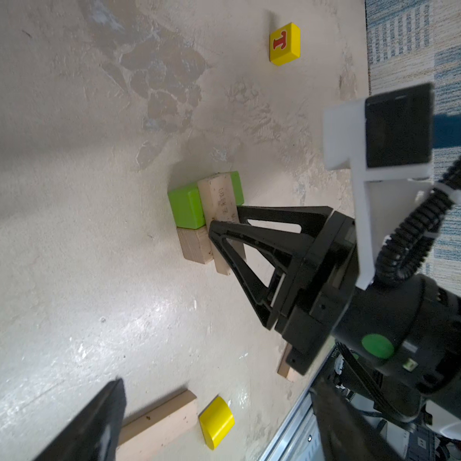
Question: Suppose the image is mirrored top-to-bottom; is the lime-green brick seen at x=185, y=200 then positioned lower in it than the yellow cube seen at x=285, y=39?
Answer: no

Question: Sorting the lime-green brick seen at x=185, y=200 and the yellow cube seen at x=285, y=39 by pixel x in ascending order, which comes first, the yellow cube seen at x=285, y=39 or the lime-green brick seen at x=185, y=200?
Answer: the lime-green brick

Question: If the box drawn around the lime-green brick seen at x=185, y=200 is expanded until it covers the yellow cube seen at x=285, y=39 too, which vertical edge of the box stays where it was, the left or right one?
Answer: left

